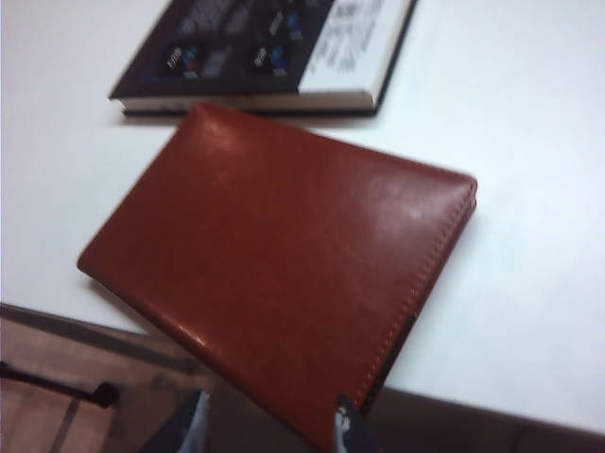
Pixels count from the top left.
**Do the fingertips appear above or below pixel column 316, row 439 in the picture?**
In the picture, the fingertips are above pixel column 316, row 439.

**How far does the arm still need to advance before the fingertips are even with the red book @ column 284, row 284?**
It's 11.1 centimeters.

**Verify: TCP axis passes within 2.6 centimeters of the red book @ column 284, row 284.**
Nope.

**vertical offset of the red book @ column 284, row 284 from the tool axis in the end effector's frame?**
Go 6.1 centimeters down.

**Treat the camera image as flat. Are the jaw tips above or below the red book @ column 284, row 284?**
The jaw tips appear below the red book @ column 284, row 284 in the camera image.

